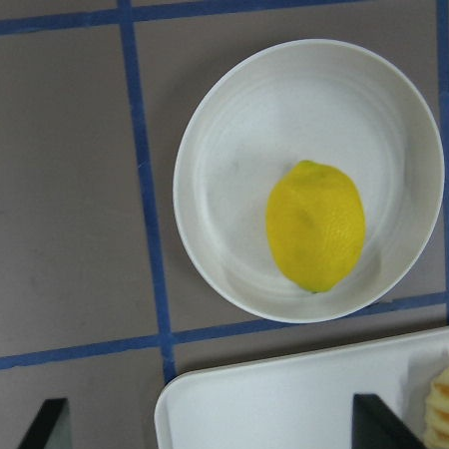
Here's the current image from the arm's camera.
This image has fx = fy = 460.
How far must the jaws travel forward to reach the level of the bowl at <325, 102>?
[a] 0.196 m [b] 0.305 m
a
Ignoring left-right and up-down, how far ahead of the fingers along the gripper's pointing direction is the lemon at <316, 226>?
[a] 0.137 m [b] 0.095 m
a
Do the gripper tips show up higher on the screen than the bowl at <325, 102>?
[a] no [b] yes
a
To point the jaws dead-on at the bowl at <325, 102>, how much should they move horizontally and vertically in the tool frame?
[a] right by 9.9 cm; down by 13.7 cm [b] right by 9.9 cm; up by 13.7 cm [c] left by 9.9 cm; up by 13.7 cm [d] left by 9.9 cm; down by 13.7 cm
b
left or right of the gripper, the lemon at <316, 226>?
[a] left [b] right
b
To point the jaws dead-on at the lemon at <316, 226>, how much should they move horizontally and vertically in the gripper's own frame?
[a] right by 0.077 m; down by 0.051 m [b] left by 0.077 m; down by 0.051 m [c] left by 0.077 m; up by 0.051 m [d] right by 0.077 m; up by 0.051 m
d
